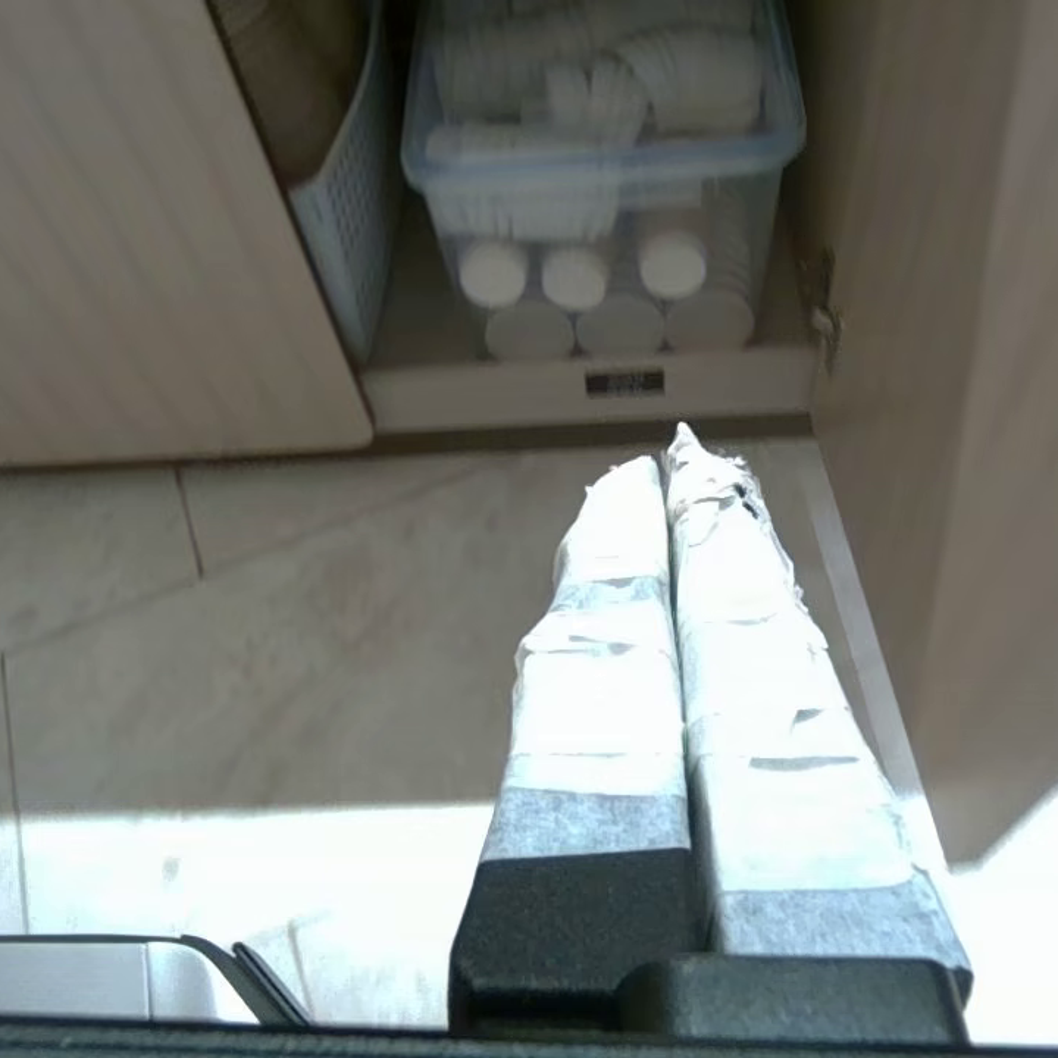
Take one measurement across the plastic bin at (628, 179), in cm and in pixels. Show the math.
Real size: about 28.1 cm
Opposite edges: (409, 179), (778, 179)
Size in the image = 778 - 409 = 369 px
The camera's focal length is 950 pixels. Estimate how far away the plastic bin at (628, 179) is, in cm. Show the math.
Depth = focal length * real size / size in the image = 950 * 28.1 / 369 = 72.3 cm
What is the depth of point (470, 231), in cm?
77.1
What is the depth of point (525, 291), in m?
0.823
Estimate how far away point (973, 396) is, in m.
0.507
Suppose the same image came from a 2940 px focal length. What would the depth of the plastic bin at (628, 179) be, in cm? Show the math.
Depth = focal length * real size / size in the image = 2940 * 28.1 / 369 = 223.9 cm
